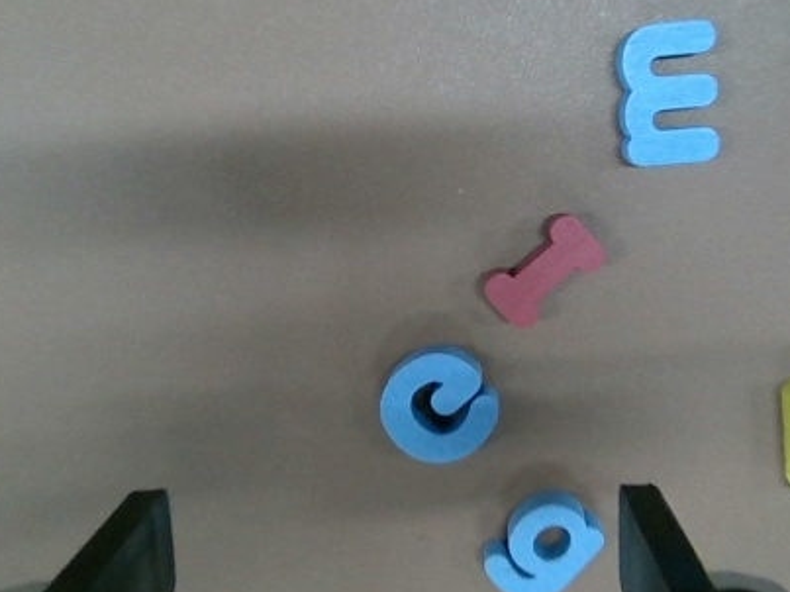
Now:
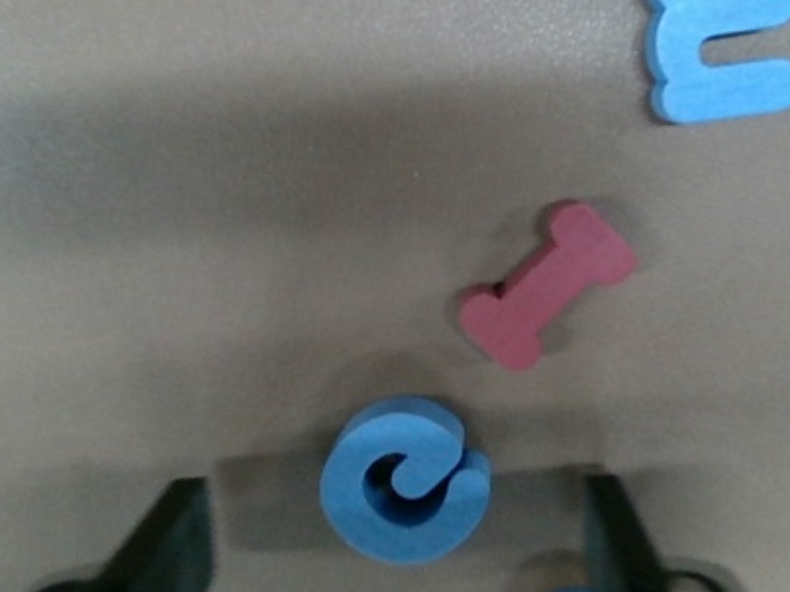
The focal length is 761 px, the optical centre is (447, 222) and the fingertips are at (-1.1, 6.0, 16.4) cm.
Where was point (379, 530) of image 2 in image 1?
[419, 436]
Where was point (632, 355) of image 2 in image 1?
[601, 323]
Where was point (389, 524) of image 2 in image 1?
[427, 432]
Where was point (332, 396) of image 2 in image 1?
[387, 342]
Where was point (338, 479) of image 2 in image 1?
[394, 398]
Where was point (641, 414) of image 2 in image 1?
[606, 365]
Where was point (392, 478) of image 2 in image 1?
[431, 399]
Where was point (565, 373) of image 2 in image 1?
[555, 333]
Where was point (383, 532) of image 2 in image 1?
[422, 438]
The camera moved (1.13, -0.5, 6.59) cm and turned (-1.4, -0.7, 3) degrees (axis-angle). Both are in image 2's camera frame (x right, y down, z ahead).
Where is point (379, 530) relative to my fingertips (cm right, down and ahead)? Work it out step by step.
Same point in image 1: (419, 436)
Lens distortion: small
With the camera's turn undone = (419, 436) rotated by (1.4, 0.7, -3) degrees = (439, 417)
Parallax in y = 417 - 530 = -113 px
Pixels from centre = 417 - 222 = 195 px
Depth = (focal length · move down - pixels from centre · move ahead) / parallax = (761 · (-0.5) - 195 · 6.59) / (-113) = (-380.5 - 1285.05) / (-113) = -1665.55 / (-113) = 14.7 cm
Right of the camera = (x - centre x) · depth / focal length = (379 - 447) · 14.7 / 761 = -1.3 cm
Down from the camera = (y - centre y) · depth / focal length = (530 - 222) · 14.7 / 761 = 5.9 cm
From the fingertips = (right, down, depth) - fingertips = (-1.3, 5.9, 14.7) - (-1.1, 6.0, 16.4) = (-0.2, -0.1, -1.7) cm
Between the fingers? yes
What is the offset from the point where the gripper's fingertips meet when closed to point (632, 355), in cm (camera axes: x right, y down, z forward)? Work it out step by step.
Same point in image 1: (601, 323)
Lens distortion: small
With the camera's turn undone = (601, 323) rotated by (1.4, 0.7, -3) degrees = (615, 296)
Parallax in y = 296 - 355 = -59 px
Pixels from centre = 296 - 222 = 74 px
Depth = (focal length · move down - pixels from centre · move ahead) / parallax = (761 · (-0.5) - 74 · 6.59) / (-59) = (-380.5 - 487.66) / (-59) = -868.16 / (-59) = 14.7 cm
Right of the camera = (x - centre x) · depth / focal length = (632 - 447) · 14.7 / 761 = 3.6 cm
Down from the camera = (y - centre y) · depth / focal length = (355 - 222) · 14.7 / 761 = 2.6 cm
From the fingertips = (right, down, depth) - fingertips = (3.6, 2.6, 14.7) - (-1.1, 6.0, 16.4) = (4.7, -3.4, -1.7) cm
Between the fingers? no
